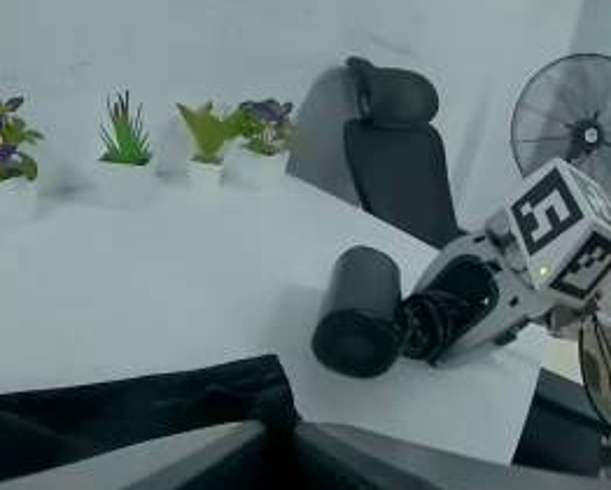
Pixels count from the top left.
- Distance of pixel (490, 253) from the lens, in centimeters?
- From the lens, pixel (490, 253) is about 31.0 centimeters away.
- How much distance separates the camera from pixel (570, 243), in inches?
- Pixel (570, 243) appears at a camera distance of 8.5 inches.
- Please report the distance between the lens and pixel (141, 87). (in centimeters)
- The distance between the lens and pixel (141, 87) is 46.6 centimeters.
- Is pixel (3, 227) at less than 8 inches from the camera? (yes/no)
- No.
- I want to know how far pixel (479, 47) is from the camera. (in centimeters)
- Relative to the camera, pixel (479, 47) sits at a depth of 136.5 centimeters.
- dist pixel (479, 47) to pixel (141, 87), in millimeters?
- The segment joining pixel (479, 47) and pixel (141, 87) has a length of 1489 millimeters.
